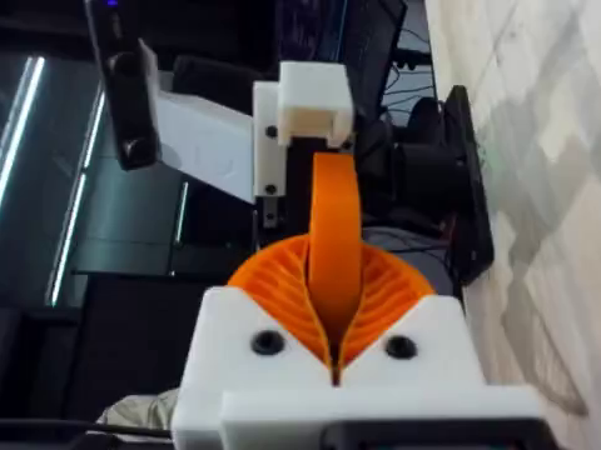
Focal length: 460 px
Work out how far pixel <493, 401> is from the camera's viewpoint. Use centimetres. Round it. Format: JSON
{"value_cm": 11}
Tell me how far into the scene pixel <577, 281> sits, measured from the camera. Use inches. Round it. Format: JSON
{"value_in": 10}
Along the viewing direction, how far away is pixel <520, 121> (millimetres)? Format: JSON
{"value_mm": 342}
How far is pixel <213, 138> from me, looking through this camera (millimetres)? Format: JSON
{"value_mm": 306}
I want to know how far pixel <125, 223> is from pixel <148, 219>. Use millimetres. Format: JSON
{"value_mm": 160}
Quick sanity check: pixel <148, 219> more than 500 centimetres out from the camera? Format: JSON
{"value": false}
